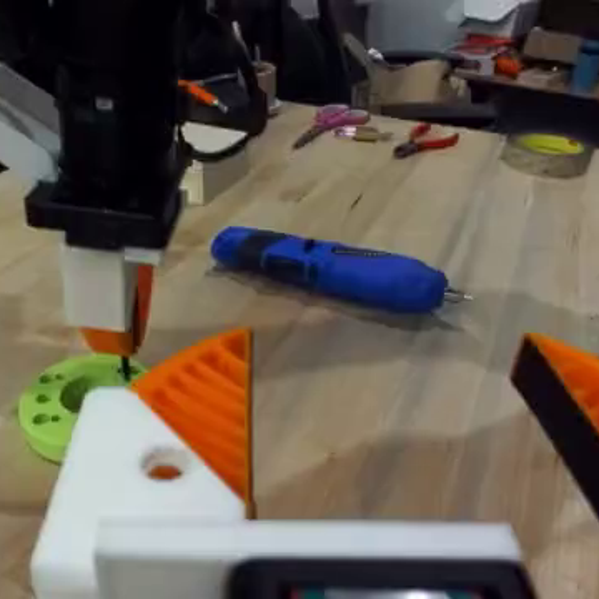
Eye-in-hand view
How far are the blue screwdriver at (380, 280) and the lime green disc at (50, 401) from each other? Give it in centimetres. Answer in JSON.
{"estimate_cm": 26.5}
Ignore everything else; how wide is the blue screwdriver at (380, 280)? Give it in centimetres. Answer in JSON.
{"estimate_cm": 4.3}
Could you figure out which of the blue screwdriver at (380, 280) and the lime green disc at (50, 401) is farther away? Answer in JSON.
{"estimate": "blue screwdriver"}
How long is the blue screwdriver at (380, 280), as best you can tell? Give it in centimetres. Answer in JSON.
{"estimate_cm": 23.0}
